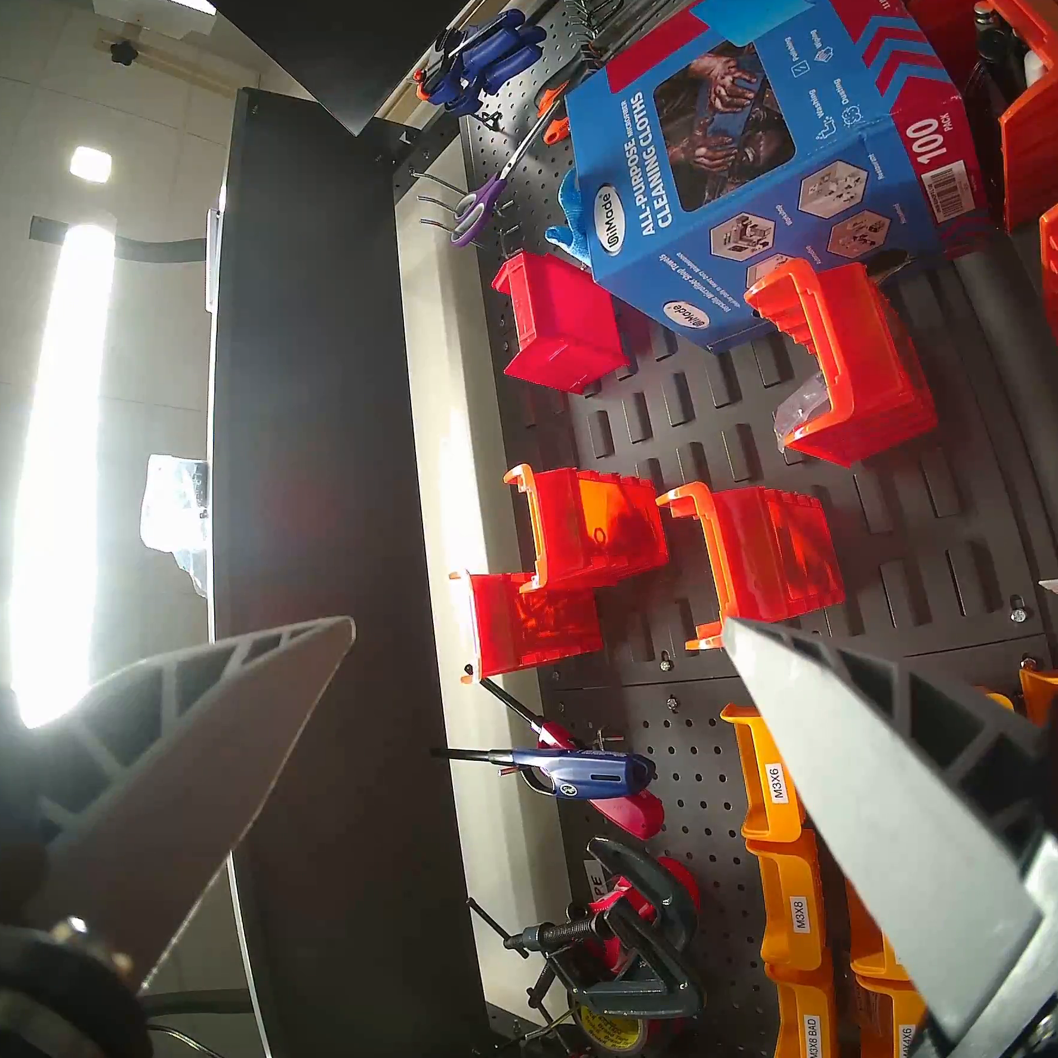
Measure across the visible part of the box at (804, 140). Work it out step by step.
Actual span ≈ 23.4 cm
Opposite edges: (595, 279), (935, 55)
Span in pixels = √((935 - 595)² + (279 - 55)²) = 407 px
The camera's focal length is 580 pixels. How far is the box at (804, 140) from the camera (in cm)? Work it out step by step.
Depth = focal length · actual span / span in pixels = 580 · 23.4 / 407 = 33.3 cm
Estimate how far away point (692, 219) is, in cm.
34.5
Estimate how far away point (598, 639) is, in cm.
59.8
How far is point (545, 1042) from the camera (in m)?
0.625
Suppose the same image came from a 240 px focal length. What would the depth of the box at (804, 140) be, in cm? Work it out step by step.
Depth = focal length · actual span / span in pixels = 240 · 23.4 / 407 = 13.8 cm
